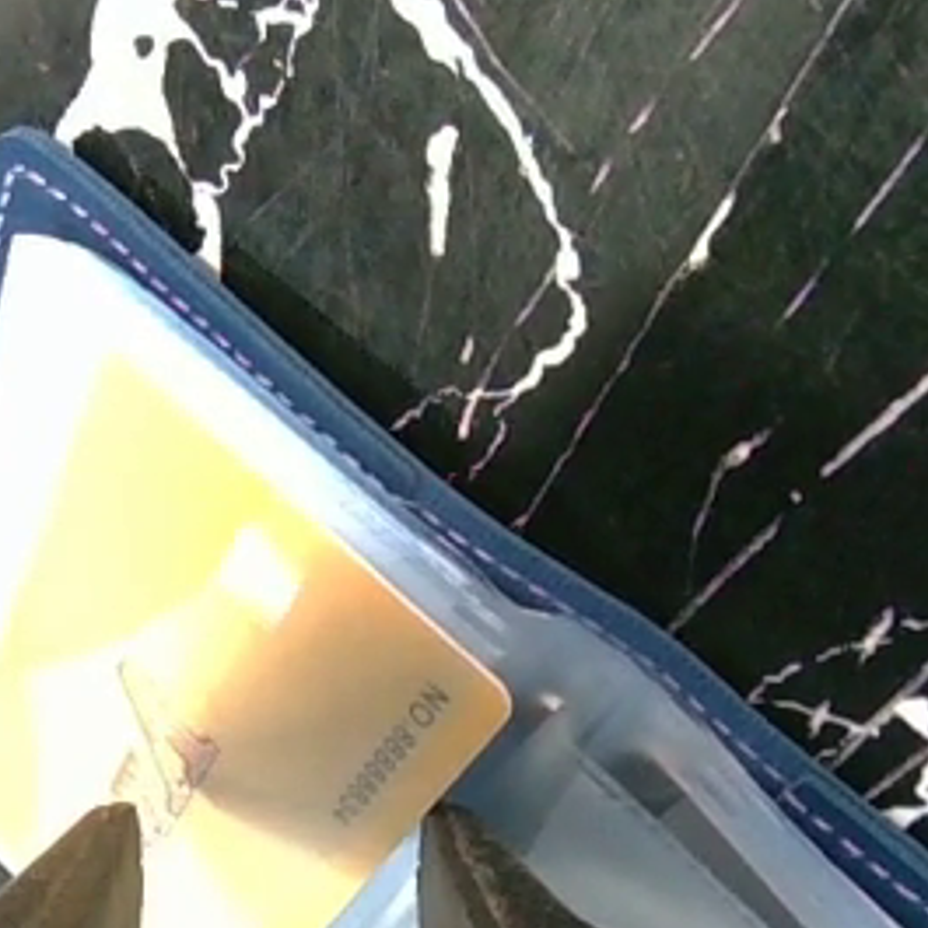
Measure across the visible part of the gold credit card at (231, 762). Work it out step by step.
Real size ≈ 5.4 cm
Edge pixels: (23, 580), (365, 879)
Apparent size = √((365 − 23)² + (879 − 580)²) = 454 px
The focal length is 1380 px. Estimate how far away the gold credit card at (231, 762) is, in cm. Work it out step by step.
Depth = focal length × real size / apparent size = 1380 × 5.4 / 454 = 16.4 cm
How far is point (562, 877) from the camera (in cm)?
13.8
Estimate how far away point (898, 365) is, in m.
0.10
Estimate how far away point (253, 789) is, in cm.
15.5
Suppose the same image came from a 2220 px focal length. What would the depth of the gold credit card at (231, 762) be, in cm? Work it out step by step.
Depth = focal length × real size / apparent size = 2220 × 5.4 / 454 = 26.4 cm
